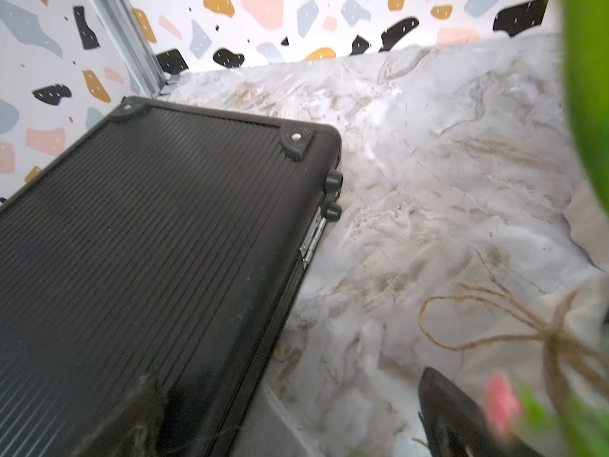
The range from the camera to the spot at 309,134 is 0.169 metres.
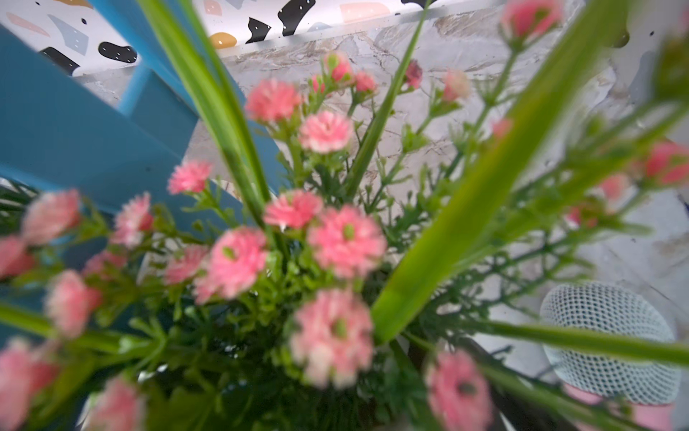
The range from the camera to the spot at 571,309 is 0.125 metres.
